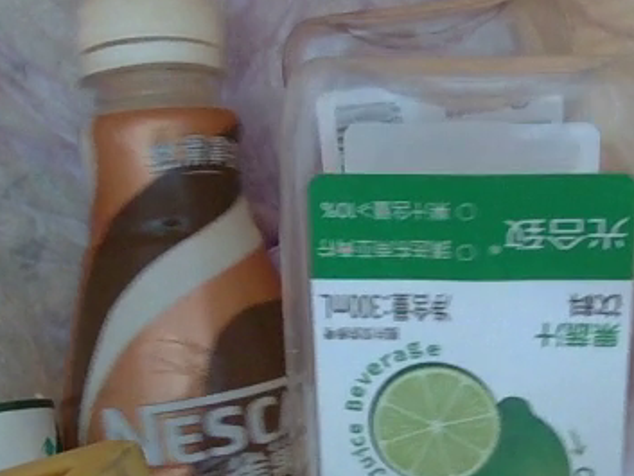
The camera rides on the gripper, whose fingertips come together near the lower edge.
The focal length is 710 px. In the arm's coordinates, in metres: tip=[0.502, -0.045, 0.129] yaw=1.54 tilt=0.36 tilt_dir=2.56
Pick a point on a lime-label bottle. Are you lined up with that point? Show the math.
Lime-label bottle: at (467, 372)
Going straight down, the gripper lands at: (404, 411)
Offset right in the image ≈ 0.011 m
Offset up in the image ≈ 0.006 m
Image right, in the arm's axes = (cos(yaw), sin(yaw)) = (cos(1.54), sin(1.54)) = (0.031, 1.000)
Image up, in the arm's axes = (-sin(yaw), cos(yaw)) = (-1.000, 0.031)
Move = offset right * image right + offset up * image up = 0.011 * (0.031, 1.000) + 0.006 * (-1.000, 0.031) = (-0.006, 0.011) m
New position = tip + move = (0.502, -0.045) + (-0.006, 0.011) = (0.496, -0.034) m
Length of the move = sqrt((-0.006)^2 + 0.011^2) = 0.013 m
Lined up (within 0.02 m)? 0.013 < 0.02, so yes
